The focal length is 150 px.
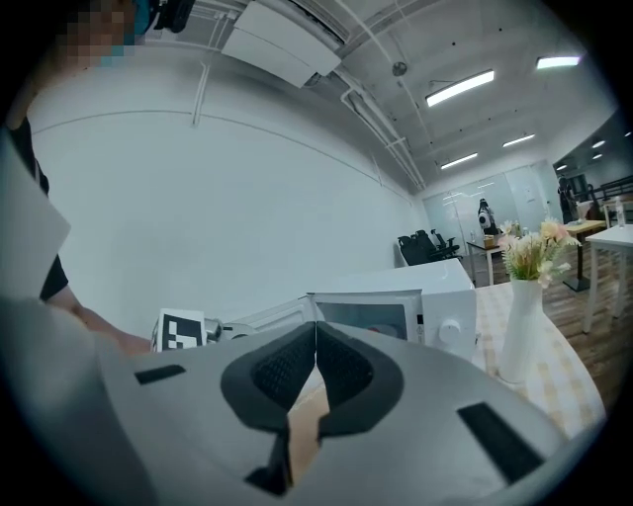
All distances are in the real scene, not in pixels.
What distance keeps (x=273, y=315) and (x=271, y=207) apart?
67.0cm

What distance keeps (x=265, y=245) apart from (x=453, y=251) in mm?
5139

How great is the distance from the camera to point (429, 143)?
306.4 cm

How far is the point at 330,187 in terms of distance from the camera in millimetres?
1303

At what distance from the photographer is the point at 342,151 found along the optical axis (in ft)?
5.345

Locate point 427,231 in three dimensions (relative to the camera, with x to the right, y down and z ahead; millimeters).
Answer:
(3807, -655, 4365)

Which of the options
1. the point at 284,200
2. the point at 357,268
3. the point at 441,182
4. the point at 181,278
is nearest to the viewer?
the point at 181,278

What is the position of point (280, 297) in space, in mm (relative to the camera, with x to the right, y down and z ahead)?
(-197, 262, 799)

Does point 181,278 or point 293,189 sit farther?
point 293,189

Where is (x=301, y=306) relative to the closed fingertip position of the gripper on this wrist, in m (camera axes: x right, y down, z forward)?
(-0.038, 0.121, 0.340)

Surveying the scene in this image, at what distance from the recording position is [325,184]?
1.263 metres

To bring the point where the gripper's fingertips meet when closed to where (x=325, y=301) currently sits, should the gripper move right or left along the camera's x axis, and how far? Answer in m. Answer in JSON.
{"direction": "right", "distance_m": 0.038}

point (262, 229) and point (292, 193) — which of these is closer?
point (262, 229)

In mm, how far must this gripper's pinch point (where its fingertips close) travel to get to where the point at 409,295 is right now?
260

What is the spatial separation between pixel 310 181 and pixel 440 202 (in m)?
5.121

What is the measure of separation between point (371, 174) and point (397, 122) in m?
1.970

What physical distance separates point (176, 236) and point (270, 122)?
1.114 metres

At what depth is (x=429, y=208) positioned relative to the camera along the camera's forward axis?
4.284 m

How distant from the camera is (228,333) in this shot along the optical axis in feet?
0.670

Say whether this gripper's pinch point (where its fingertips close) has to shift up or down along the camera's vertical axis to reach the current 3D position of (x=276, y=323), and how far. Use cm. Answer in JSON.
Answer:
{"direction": "down", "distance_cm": 15.3}

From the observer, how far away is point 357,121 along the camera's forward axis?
87.63 inches

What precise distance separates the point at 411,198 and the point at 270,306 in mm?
5142

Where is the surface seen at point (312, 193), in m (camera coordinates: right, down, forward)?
(-0.029, -0.452, 1.121)

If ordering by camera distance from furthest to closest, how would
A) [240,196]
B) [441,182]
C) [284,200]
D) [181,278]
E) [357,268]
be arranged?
[441,182]
[357,268]
[284,200]
[240,196]
[181,278]

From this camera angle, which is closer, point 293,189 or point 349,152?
point 293,189

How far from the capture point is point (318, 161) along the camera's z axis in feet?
4.157

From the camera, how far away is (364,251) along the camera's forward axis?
1.484 meters
